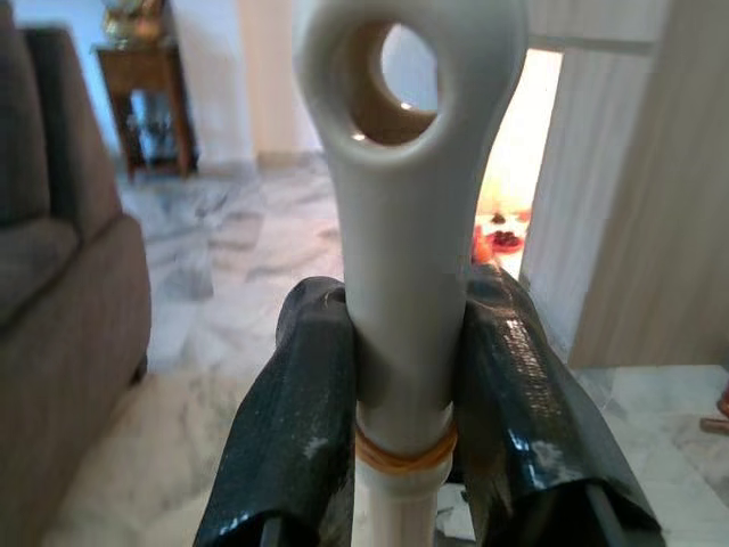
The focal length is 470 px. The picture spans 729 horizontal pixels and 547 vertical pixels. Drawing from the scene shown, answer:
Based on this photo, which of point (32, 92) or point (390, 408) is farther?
point (32, 92)

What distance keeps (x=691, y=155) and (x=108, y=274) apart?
3.922 ft

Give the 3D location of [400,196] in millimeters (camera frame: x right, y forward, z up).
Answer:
(4, 63, 11)

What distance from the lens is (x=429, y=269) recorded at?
0.069 m

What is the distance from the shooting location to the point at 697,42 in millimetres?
833

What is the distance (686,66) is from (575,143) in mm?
320

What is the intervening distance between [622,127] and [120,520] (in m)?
1.270

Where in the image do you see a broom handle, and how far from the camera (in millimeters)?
(406,171), 61 millimeters

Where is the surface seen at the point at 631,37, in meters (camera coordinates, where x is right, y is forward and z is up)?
(0.531, 0.933, 0.482)

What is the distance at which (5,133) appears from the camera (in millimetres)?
787

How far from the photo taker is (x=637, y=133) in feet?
2.988

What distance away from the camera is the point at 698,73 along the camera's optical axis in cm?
85.5

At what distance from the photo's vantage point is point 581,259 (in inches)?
44.61

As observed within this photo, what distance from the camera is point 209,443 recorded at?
103.1cm

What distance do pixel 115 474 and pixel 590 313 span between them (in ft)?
3.712

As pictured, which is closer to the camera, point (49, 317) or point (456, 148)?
point (456, 148)

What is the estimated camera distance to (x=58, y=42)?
866 millimetres

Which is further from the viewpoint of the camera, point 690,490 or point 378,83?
point 690,490
